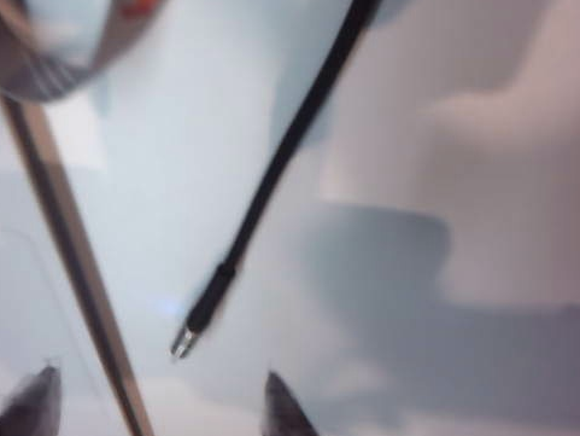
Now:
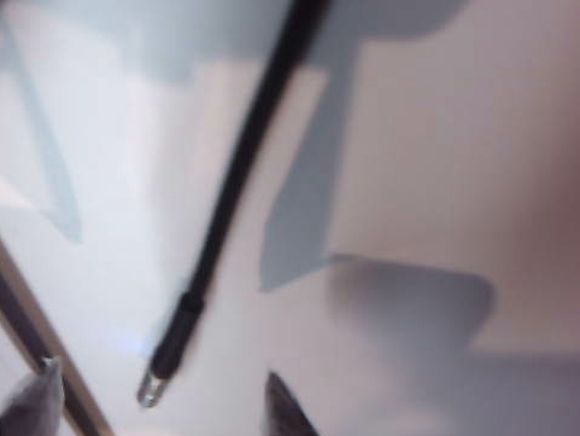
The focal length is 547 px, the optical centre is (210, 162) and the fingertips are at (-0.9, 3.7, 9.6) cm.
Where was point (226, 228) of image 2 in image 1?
[258, 216]
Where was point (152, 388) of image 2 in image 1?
[185, 340]
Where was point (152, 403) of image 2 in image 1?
[183, 355]
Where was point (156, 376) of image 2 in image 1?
[190, 329]
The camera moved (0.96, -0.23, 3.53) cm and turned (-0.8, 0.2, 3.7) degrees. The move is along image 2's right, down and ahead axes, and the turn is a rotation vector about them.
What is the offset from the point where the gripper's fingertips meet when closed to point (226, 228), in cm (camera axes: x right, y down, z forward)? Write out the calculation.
Same point in image 1: (258, 216)
Lens distortion: small
Without the rotation = (258, 216) rotated by (0.8, -0.2, -3.7) degrees = (259, 205)
Shift in x = 259 - 226 = 33 px
Pixels from centre = 259 - 210 = 49 px
Depth = (focal length × move right - pixels from centre × move ahead) / shift = (547 × 0.96 - 49 × 3.53) / 33 = (525.12 - 172.97) / 33 = 352.15 / 33 = 10.7 cm
Right of the camera = (x - centre x) × depth / focal length = (226 - 210) × 10.7 / 547 = 0.3 cm
Down from the camera = (y - centre y) × depth / focal length = (228 - 162) × 10.7 / 547 = 1.3 cm
Offset = (right, down, depth) - fingertips = (0.3, 1.3, 10.7) - (-0.9, 3.7, 9.6) = (1.2, -2.4, 1.1) cm
Between the fingers? no
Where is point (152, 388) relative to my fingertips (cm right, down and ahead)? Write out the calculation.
Same point in image 1: (185, 340)
Lens distortion: small
Without the rotation = (185, 340) rotated by (0.8, -0.2, -3.7) degrees = (194, 333)
Shift in y = 333 - 388 = -55 px
Pixels from centre = 333 - 162 = 171 px
Depth = (focal length × move down - pixels from centre × move ahead) / shift = (547 × (-0.23) - 171 × 3.53) / (-55) = (-125.81 - 603.63) / (-55) = -729.44 / (-55) = 13.3 cm
Right of the camera = (x - centre x) × depth / focal length = (152 - 210) × 13.3 / 547 = -1.4 cm
Down from the camera = (y - centre y) × depth / focal length = (388 - 162) × 13.3 / 547 = 5.5 cm
Offset = (right, down, depth) - fingertips = (-1.4, 5.5, 13.3) - (-0.9, 3.7, 9.6) = (-0.5, 1.8, 3.7) cm
Between the fingers? no
